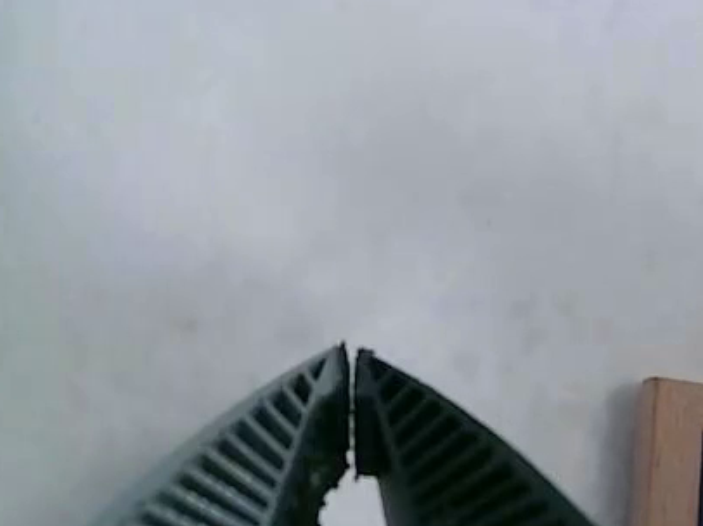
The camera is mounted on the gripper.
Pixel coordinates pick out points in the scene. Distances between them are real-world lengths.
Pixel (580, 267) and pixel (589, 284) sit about 0.4 centimeters from each other.
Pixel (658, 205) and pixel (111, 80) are 11.8 centimeters apart.
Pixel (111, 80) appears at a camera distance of 16.3 centimeters.
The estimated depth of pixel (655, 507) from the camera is 15.0 centimeters.
